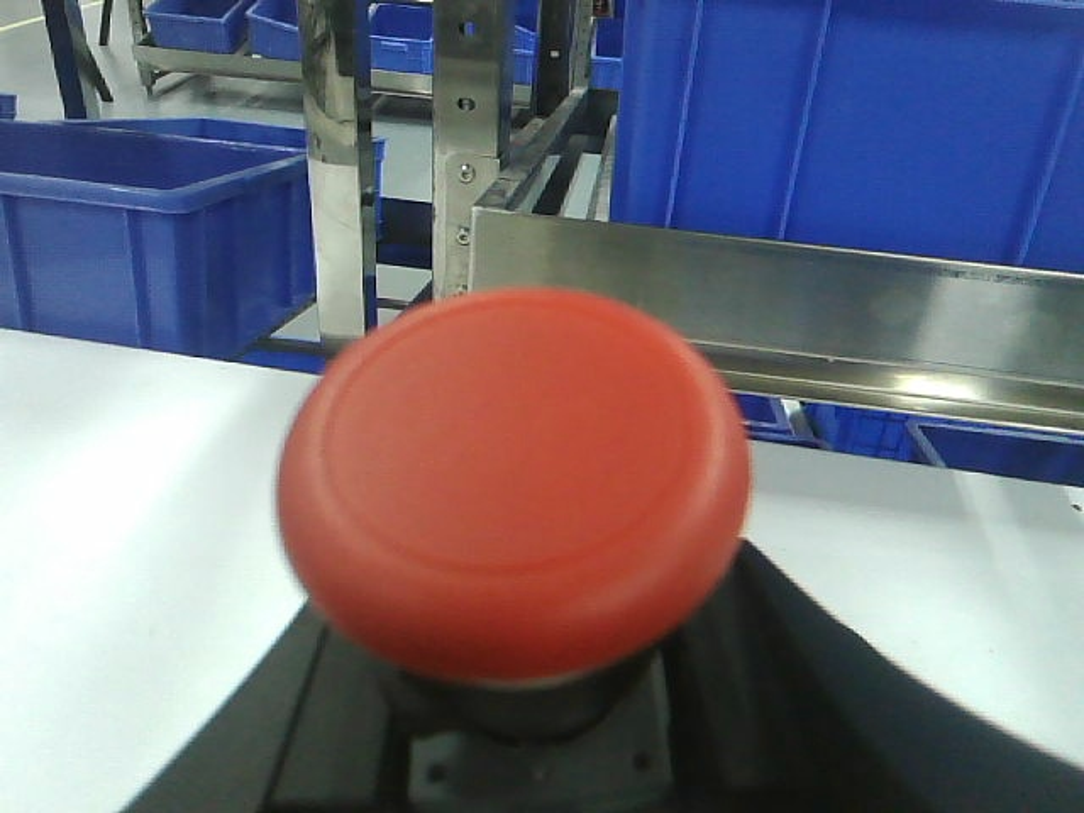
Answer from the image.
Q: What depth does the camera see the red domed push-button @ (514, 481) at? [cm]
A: 7.3
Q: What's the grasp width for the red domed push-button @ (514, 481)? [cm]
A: 4.2
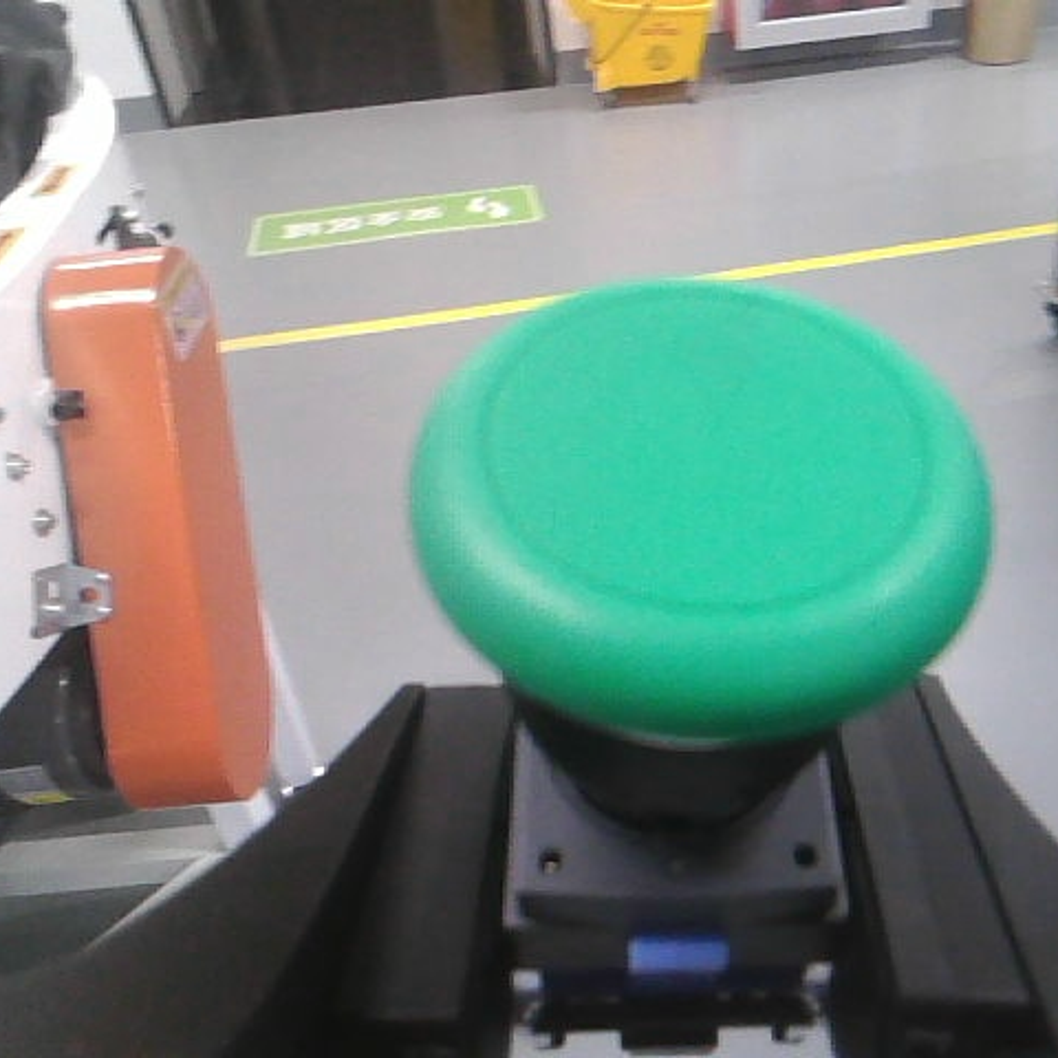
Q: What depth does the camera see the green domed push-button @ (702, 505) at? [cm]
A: 7.7
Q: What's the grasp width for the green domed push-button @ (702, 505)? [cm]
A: 4.1
